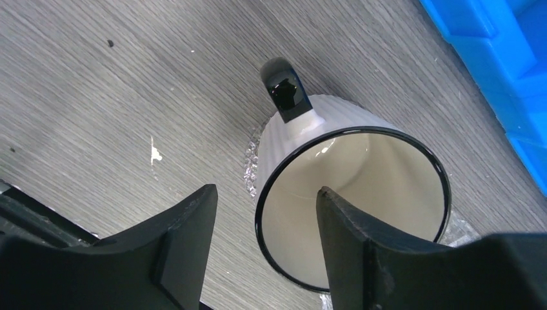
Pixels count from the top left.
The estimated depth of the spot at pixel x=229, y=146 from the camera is 21.6 cm.
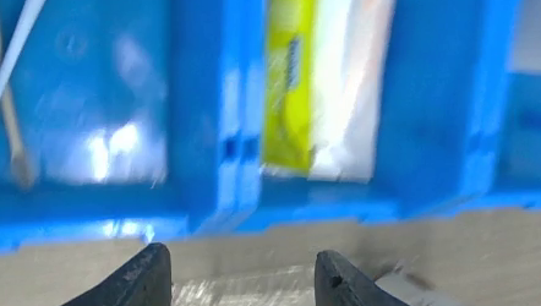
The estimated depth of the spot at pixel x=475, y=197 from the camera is 33.4 cm.
